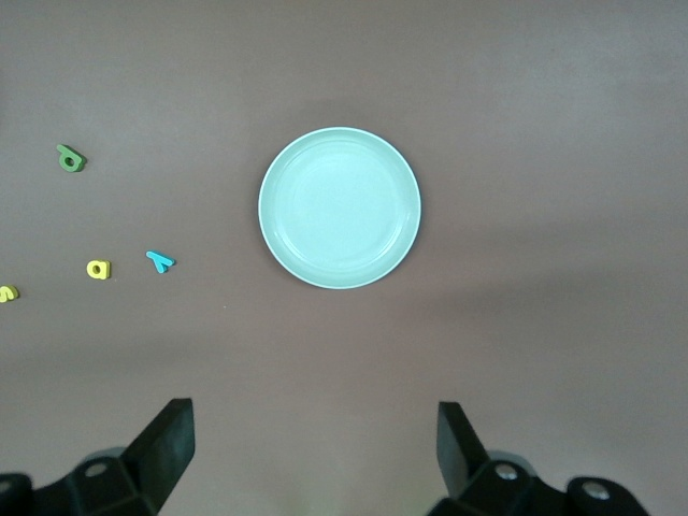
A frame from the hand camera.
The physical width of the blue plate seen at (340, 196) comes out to 8 inches.
